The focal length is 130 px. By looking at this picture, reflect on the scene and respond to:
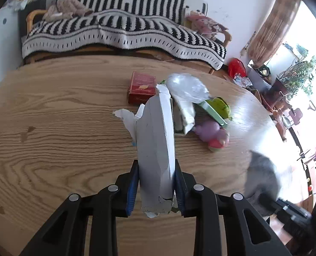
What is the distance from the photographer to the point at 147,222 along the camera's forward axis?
14.6 centimetres

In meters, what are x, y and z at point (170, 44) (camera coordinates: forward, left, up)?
(0.790, -0.092, 0.592)

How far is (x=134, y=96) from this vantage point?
0.790 ft

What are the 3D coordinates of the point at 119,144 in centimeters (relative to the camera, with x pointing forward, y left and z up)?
(20.4, 6.2, -2.7)

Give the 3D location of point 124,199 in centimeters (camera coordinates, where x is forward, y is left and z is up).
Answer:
(6.7, 2.0, -4.2)

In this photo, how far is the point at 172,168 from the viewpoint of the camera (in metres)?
0.10

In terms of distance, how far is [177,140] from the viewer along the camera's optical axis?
242 mm

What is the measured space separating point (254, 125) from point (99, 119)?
1.598 feet

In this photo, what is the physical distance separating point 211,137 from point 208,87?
24.9 centimetres

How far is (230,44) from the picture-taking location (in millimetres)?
1568

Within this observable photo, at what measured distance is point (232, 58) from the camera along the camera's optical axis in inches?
71.52

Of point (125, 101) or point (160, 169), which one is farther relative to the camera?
point (125, 101)

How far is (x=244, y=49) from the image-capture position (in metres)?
1.65

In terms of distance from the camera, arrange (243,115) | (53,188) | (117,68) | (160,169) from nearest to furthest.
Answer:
1. (160,169)
2. (53,188)
3. (117,68)
4. (243,115)

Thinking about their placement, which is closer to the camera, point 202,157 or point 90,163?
point 90,163

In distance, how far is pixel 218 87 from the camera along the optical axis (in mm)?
434

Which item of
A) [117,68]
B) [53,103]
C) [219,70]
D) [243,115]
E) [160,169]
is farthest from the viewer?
[219,70]

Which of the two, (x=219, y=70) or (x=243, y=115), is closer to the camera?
(x=243, y=115)

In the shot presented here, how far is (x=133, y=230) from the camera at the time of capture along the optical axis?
135 mm

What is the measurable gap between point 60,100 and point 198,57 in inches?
39.97

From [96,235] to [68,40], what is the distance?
968 millimetres

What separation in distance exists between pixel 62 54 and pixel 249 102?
1.13m

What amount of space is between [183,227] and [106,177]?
140 millimetres
